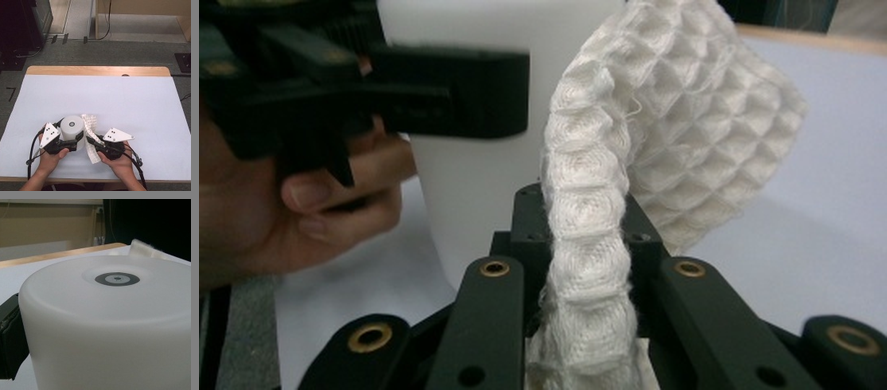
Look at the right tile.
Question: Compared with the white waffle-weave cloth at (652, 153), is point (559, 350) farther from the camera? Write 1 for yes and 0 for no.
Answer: 0

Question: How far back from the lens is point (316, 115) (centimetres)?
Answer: Approx. 11.1 cm.

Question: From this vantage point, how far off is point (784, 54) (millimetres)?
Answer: Approx. 354 mm.

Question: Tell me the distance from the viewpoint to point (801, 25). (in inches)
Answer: Approx. 58.4 in.

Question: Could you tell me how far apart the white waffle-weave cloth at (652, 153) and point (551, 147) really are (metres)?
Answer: Approx. 0.059 m.

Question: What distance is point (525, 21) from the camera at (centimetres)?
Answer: Approx. 11.1 cm.

